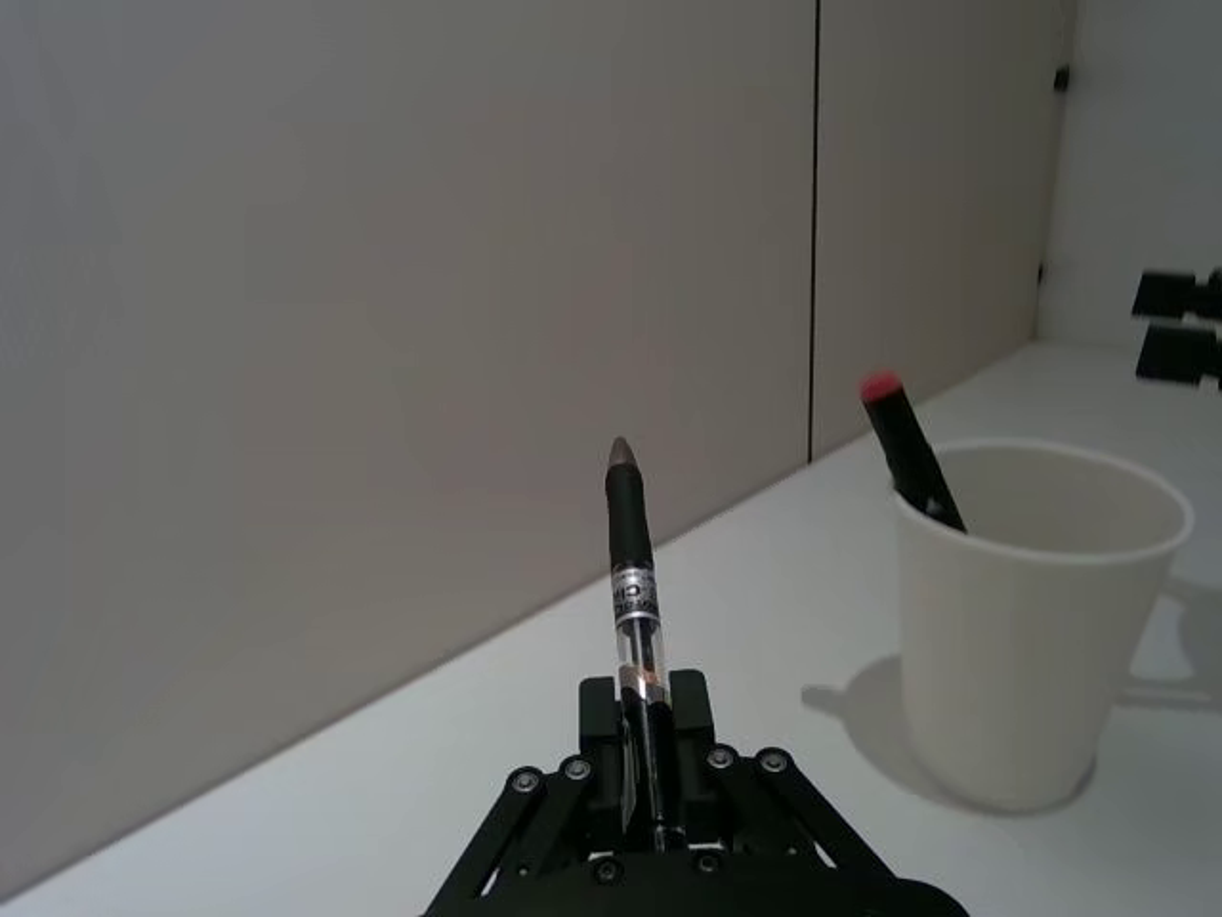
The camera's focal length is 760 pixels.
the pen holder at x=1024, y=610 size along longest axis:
5.1 inches
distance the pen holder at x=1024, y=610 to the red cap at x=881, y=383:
3.2 inches
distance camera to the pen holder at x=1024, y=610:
8.6 inches
